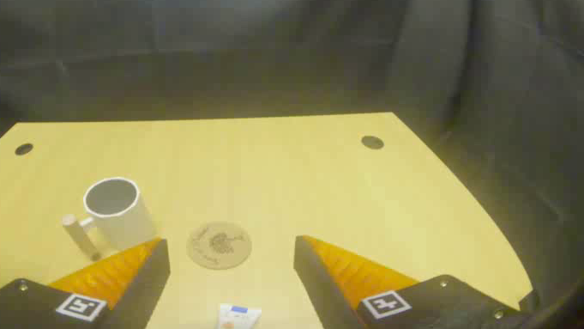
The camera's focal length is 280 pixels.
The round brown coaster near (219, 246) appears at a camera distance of 0.348 meters.
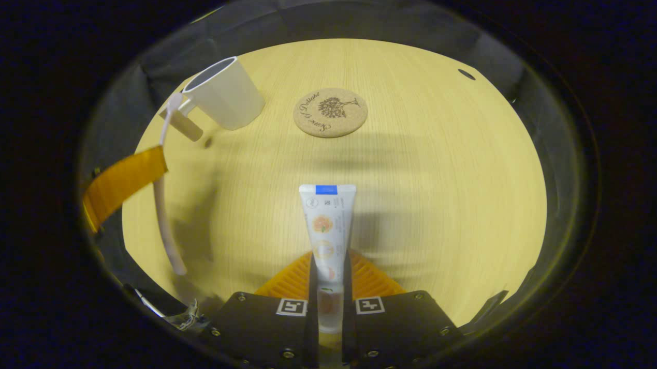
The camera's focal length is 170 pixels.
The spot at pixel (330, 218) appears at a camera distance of 0.110 meters.
